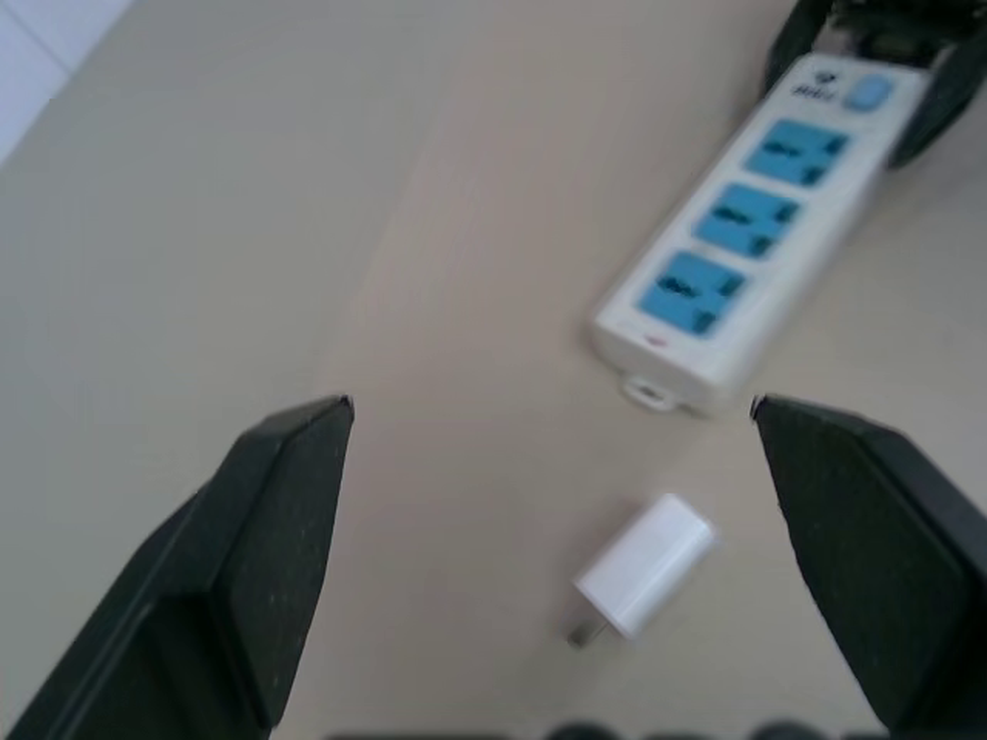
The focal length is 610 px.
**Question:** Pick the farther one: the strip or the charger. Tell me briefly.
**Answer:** I'd go with the strip.

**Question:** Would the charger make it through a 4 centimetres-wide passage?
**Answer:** Yes.

